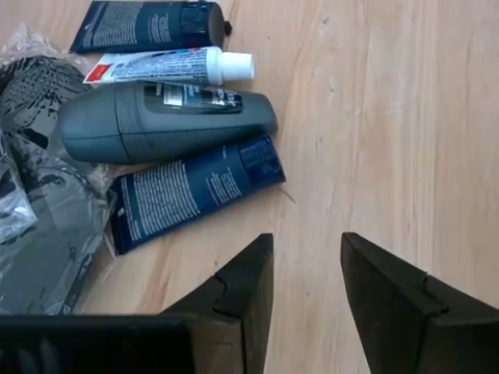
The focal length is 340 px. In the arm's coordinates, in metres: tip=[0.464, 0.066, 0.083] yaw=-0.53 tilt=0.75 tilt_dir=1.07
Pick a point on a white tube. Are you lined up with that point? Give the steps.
White tube: pixel (206, 67)
Spot straight below the gripper: (298, 277)
Error right in the picture ≈ -0.053 m
Error up in the picture ≈ 0.118 m
Picture right, in the arm's axes = (cos(yaw), sin(yaw)) = (cos(-0.53), sin(-0.53)) = (0.863, -0.506)
Picture up, in the arm's axes = (-sin(yaw), cos(yaw)) = (0.506, 0.863)
Move = error right × picture right + error up × picture up = -0.053 × (0.863, -0.506) + 0.118 × (0.506, 0.863) = (0.014, 0.129) m
New position = tip + move = (0.464, 0.066) + (0.014, 0.129) = (0.478, 0.195) m
Length of the move = √(0.014² + 0.129²) = 0.130 m
Lined up (within 0.02 m)? 0.130 ≥ 0.02, so no
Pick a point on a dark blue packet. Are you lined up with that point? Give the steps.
Dark blue packet: pixel (174, 192)
Spot straight below the gripper: (298, 277)
Error right in the picture ≈ -0.066 m
Error up in the picture ≈ 0.041 m
Picture right, in the arm's axes = (cos(yaw), sin(yaw)) = (cos(-0.53), sin(-0.53)) = (0.863, -0.506)
Picture up, in the arm's axes = (-sin(yaw), cos(yaw)) = (0.506, 0.863)
Move = error right × picture right + error up × picture up = -0.066 × (0.863, -0.506) + 0.041 × (0.506, 0.863) = (-0.036, 0.069) m
New position = tip + move = (0.464, 0.066) + (-0.036, 0.069) = (0.428, 0.135) m
Length of the move = √((-0.036)² + 0.069²) = 0.078 m
Lined up (within 0.02 m)? 0.078 ≥ 0.02, so no
